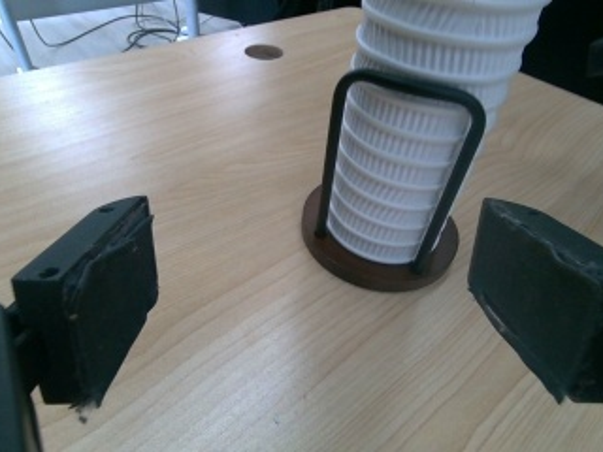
Query: How far does the camera sit from pixel [413, 339]? Give it in millimetres. Roughly is fine. Spell it out.
Result: Two hundred thirty-three millimetres
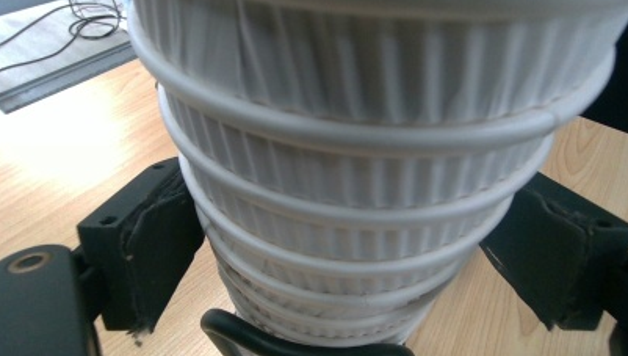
Query: How far does the camera sit from pixel [254, 326]? Give it in millimetres. Roughly is fine. Spell it out.
Result: Eighty-six millimetres
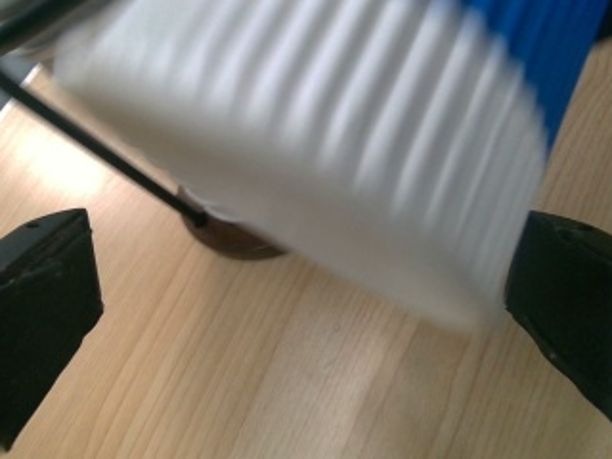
Query: How far does the camera sit from pixel [238, 431]? Give it in millimetres. Roughly is fine. Spell it out.
Result: One hundred sixty-one millimetres
